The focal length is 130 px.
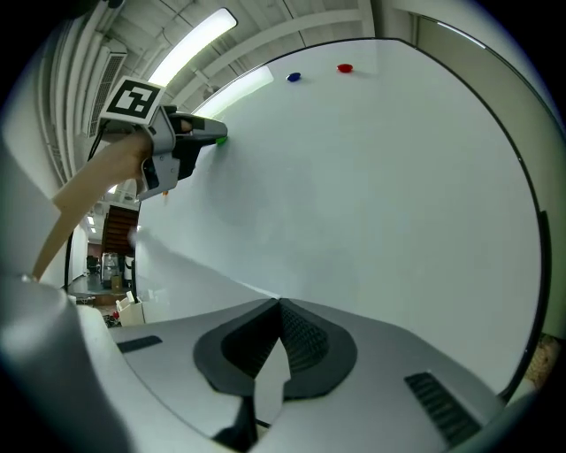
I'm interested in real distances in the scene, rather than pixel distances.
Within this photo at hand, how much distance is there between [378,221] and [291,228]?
8.7 centimetres

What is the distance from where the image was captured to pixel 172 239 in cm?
24.9

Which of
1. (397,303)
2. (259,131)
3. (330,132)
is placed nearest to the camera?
(397,303)

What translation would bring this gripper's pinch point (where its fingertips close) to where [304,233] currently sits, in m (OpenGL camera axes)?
(0.030, 0.047, -0.030)

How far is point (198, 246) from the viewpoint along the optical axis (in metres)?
0.203

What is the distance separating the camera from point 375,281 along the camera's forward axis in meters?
0.101

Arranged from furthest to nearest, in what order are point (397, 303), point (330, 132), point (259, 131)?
point (259, 131)
point (330, 132)
point (397, 303)

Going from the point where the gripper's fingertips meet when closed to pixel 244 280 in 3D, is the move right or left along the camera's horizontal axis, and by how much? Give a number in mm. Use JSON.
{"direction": "left", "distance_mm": 39}

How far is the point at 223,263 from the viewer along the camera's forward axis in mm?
174

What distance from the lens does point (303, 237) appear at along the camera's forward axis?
0.136m

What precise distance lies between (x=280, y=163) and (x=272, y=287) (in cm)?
15.3

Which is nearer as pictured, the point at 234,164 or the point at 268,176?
the point at 268,176

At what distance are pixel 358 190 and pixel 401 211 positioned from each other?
46 millimetres

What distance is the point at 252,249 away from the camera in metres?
0.159

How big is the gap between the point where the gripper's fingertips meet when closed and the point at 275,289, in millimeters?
35

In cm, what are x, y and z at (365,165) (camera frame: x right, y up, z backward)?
(9.0, 6.7, -12.2)

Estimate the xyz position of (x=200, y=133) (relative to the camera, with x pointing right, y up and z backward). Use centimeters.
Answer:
(-12.4, 14.4, -15.9)

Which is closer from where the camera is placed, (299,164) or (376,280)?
(376,280)

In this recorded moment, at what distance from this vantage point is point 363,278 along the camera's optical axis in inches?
4.20

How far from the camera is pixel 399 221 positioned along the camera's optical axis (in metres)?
0.101

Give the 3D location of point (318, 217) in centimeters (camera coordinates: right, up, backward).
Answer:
(3.8, 1.1, -13.4)

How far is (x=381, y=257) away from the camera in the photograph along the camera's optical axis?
0.339ft

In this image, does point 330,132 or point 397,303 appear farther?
point 330,132

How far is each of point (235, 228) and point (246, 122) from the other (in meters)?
0.206

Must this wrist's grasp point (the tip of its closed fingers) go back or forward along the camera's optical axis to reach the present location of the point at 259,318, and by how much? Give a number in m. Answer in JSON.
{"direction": "back", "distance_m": 0.027}

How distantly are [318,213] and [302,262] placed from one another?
0.172 ft

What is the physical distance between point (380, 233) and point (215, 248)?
0.207m
